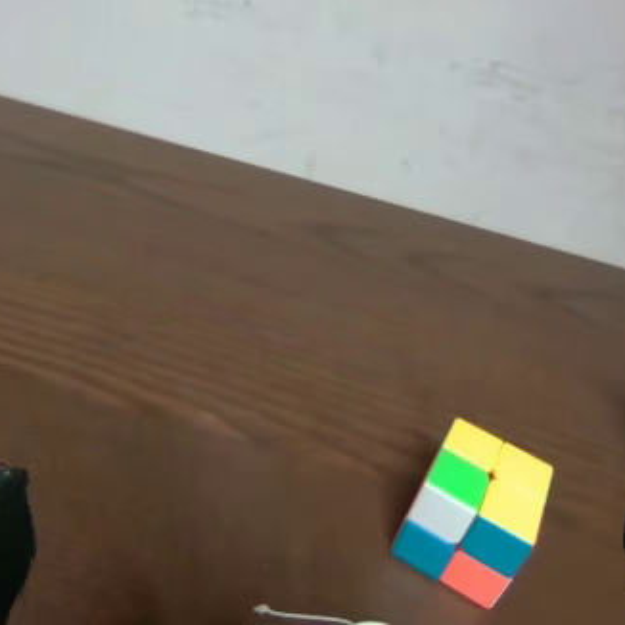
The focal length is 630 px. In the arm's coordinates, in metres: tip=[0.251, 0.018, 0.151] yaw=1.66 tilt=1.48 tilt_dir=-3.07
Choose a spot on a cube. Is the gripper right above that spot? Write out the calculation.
Cube: pixel (466, 535)
Going straight down, the gripper lands: below the picture
Error right in the picture ≈ 0.096 m
Error up in the picture ≈ 0.103 m
Picture right, in the arm's axes = (cos(yaw), sin(yaw)) = (cos(1.66), sin(1.66)) = (-0.089, 0.996)
Picture up, in the arm's axes = (-sin(yaw), cos(yaw)) = (-0.996, -0.089)
Move = error right · picture right + error up · picture up = 0.096 · (-0.089, 0.996) + 0.103 · (-0.996, -0.089) = (-0.111, 0.086) m
Goal = tip + move = (0.251, 0.018) + (-0.111, 0.086) = (0.140, 0.104) m
Distance to move = √((-0.111)² + 0.086²) = 0.140 m
Lined up (within 0.02 m)? 0.140 ≥ 0.02, so no
